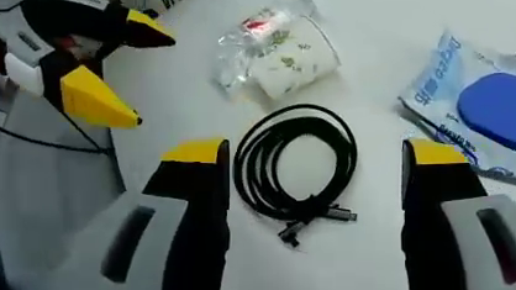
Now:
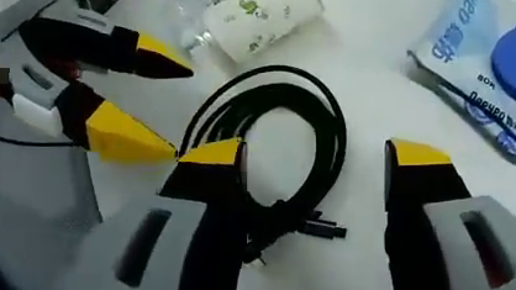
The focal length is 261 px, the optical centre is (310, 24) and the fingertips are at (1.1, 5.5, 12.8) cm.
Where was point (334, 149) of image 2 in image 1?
[348, 163]
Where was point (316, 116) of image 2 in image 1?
[334, 141]
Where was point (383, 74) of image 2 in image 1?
[379, 112]
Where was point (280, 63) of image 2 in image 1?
[307, 102]
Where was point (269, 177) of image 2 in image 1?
[300, 182]
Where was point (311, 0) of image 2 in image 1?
[331, 58]
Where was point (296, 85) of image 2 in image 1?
[320, 118]
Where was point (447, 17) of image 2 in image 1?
[427, 74]
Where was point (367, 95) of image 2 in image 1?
[368, 127]
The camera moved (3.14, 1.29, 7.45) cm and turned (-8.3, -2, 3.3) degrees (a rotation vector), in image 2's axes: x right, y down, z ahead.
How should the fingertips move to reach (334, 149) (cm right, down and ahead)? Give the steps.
Match in image 1: (348, 163)
Lens distortion: too large to triangulate
Estimated depth ≈ 13.6 cm
Right of the camera ≈ 1.4 cm
Down from the camera ≈ 7.1 cm
Offset = (right, down, depth) - fingertips = (1.4, 7.1, 13.6) - (1.1, 5.5, 12.8) = (0.3, 1.6, 0.8) cm
Between the fingers? maybe
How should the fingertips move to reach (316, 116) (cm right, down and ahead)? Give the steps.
Match in image 1: (334, 141)
Lens distortion: too large to triangulate
Estimated depth ≈ 15.8 cm
Right of the camera ≈ 0.4 cm
Down from the camera ≈ 5.8 cm
Offset = (right, down, depth) - fingertips = (0.4, 5.8, 15.8) - (1.1, 5.5, 12.8) = (-0.7, 0.3, 3.0) cm
Between the fingers? no
